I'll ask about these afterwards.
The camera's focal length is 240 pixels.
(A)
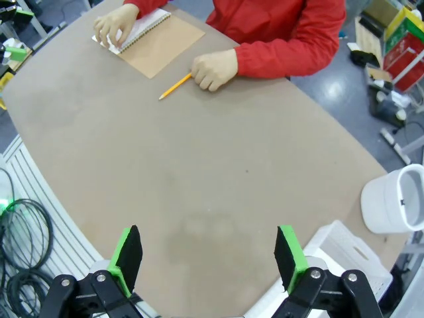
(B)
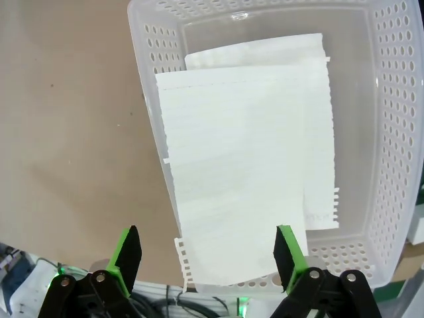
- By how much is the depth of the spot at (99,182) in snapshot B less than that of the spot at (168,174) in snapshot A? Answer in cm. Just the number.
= 18.7
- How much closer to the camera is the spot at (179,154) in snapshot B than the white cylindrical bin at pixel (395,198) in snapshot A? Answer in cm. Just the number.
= 17.1
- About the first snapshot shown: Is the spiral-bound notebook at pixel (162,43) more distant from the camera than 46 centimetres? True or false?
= true
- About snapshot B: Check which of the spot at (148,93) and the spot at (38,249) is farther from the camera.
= spot at (38,249)
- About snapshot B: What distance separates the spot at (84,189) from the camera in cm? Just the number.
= 31.9
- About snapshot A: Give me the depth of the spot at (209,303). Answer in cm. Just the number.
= 42.5
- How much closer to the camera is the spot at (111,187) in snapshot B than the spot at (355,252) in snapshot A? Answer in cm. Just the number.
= 10.7
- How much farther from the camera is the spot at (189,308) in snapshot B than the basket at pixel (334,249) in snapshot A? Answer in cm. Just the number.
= 15.6
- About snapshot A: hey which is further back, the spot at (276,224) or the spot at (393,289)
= spot at (393,289)
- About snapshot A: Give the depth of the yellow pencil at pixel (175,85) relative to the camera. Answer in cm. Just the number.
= 53.9
